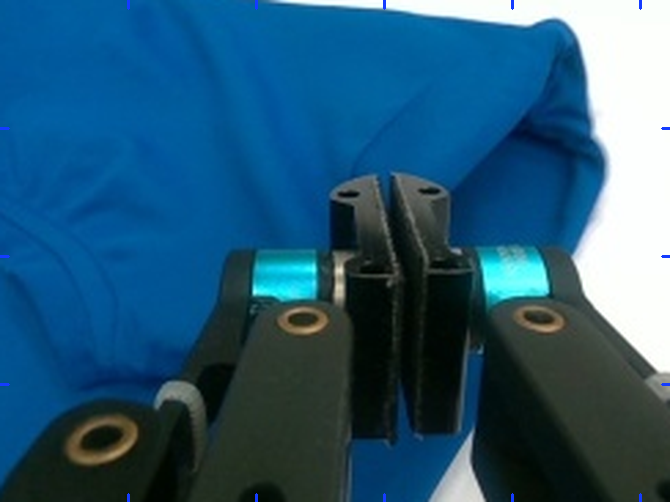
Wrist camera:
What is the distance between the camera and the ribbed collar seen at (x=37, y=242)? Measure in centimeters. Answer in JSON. {"result_cm": 18.9}
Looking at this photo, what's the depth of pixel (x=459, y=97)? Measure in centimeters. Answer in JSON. {"result_cm": 18.0}
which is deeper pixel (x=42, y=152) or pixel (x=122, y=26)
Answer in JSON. {"result": "pixel (x=122, y=26)"}
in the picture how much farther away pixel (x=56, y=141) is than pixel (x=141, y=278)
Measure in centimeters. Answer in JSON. {"result_cm": 3.2}
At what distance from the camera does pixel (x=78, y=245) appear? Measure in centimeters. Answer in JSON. {"result_cm": 18.6}
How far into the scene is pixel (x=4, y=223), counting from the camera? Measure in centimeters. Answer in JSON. {"result_cm": 19.6}
